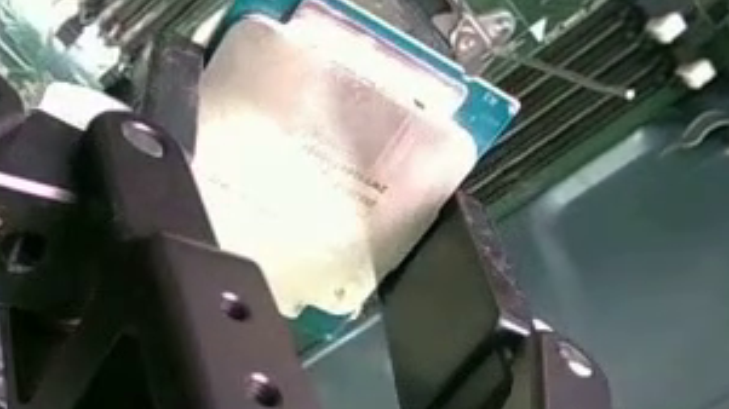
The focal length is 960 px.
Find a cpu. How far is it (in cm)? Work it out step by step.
Position in the image: (340, 158)
Endpoints: (197, 84), (429, 224)
Size in pixels = sqrt((429 - 197)^2 + (224 - 84)^2) = 271 px
Real size: about 4.3 cm
Distance from the camera = focal length * real size / size in pixels = 960 * 4.3 / 271 = 15.2 cm
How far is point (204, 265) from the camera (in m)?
0.10
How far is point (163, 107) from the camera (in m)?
0.13
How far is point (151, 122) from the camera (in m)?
0.12
